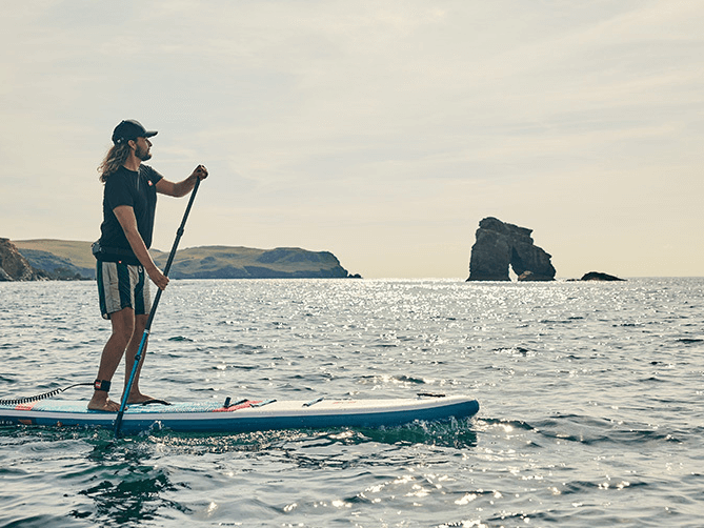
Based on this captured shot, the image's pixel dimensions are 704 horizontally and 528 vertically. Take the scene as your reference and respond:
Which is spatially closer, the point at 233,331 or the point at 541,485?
the point at 541,485

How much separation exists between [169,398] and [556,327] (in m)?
20.7

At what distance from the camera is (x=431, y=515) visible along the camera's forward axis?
484 centimetres

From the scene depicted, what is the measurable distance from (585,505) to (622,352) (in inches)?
518

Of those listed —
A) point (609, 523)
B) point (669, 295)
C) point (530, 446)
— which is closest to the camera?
point (609, 523)

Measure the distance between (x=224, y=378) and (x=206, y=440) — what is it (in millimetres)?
5716

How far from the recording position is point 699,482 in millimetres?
5831

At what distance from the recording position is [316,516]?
4.83m

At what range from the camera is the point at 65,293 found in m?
75.2

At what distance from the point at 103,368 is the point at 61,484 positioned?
74.8 inches

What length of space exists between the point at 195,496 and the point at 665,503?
4048 millimetres

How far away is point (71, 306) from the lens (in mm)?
45572

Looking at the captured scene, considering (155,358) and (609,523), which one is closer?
(609,523)

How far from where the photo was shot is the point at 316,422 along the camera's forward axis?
24.4 feet

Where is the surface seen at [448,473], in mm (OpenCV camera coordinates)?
(951, 2065, 5969)

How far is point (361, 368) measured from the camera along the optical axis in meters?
14.3

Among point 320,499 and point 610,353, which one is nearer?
point 320,499

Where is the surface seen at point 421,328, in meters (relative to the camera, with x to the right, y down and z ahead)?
(3.15, 2.95, 27.58)

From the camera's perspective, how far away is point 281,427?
7.46 meters

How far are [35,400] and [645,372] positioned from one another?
11.7 metres

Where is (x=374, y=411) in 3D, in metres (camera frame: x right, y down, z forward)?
(0.27, 1.80, 7.39)

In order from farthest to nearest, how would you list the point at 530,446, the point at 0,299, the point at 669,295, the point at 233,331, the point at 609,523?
the point at 669,295 > the point at 0,299 > the point at 233,331 > the point at 530,446 > the point at 609,523

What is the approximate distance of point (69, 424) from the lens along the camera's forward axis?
24.6 feet
